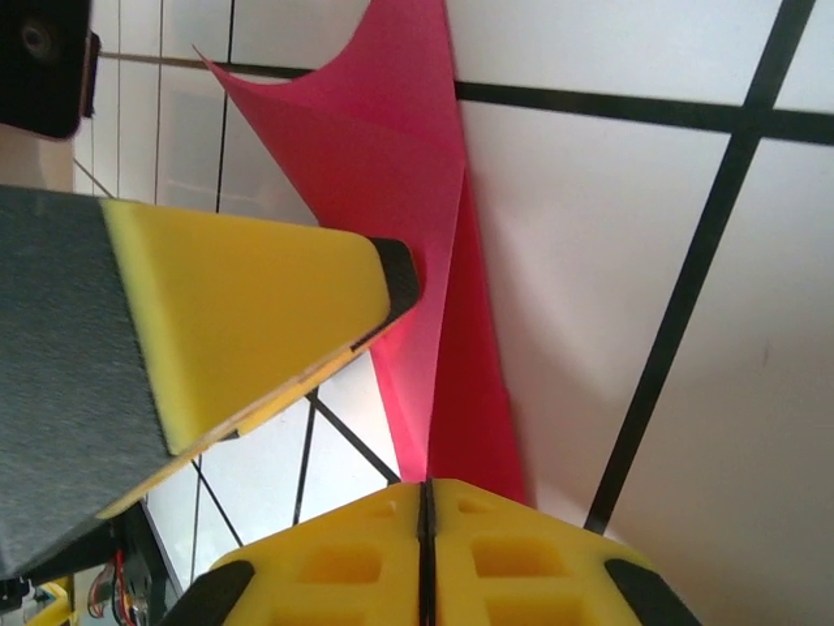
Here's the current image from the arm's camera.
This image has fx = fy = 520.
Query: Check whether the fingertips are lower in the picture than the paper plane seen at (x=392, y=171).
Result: yep
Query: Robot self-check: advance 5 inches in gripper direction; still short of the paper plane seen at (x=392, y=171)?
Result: nope
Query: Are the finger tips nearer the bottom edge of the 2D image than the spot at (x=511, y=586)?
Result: nope
